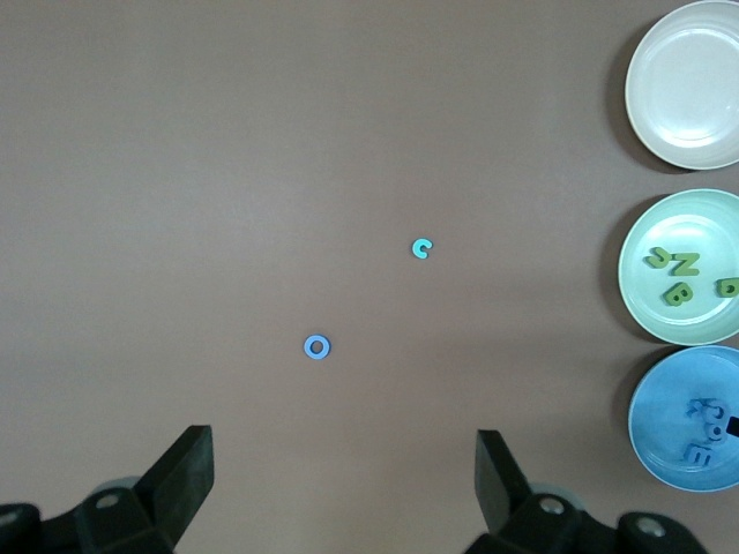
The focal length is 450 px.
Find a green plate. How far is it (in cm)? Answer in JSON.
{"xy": [678, 264], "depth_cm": 57.7}
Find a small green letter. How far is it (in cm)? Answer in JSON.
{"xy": [681, 293], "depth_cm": 58.2}
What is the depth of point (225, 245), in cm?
58.9
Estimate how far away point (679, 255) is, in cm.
57.5
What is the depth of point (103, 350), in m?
0.604
